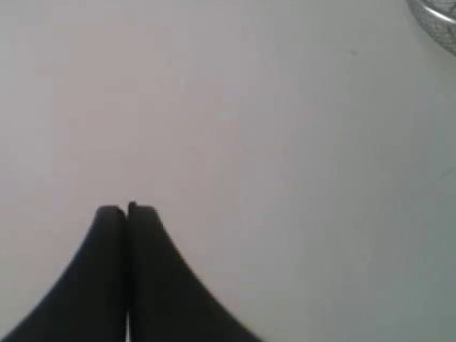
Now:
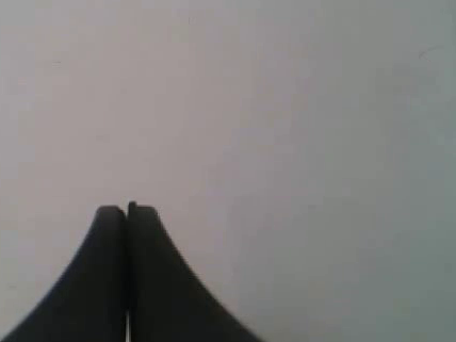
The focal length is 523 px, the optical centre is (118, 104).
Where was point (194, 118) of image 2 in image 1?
[240, 221]
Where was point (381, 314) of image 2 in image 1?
out of view
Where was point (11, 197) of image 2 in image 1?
hidden
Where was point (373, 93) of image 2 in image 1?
[399, 208]
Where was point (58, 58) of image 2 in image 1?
[123, 155]
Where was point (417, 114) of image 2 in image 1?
[437, 232]
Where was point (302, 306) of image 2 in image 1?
out of view
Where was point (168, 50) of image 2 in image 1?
[218, 154]
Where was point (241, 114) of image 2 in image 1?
[281, 220]
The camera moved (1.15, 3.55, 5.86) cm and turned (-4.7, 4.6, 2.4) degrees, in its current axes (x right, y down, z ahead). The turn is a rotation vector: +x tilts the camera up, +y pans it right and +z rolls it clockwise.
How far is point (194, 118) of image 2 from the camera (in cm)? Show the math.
In image 1: (240, 221)
Lens distortion: small
Corrected for the turn = (240, 221) rotated by (4.7, -4.6, -2.4) degrees = (199, 171)
Shift in y = 171 - 118 = 53 px
Pixels from centre = 171 - 104 = 67 px
Depth = (focal length · move down - pixels from centre · move ahead) / shift = (523 · 3.55 - 67 · 5.86) / 53 = (1856.65 - 392.62) / 53 = 1464.03 / 53 = 27.6 cm
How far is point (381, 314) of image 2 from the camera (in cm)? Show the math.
In image 1: out of view, so can't triangulate
Depth by eye ≈ 20.3 cm
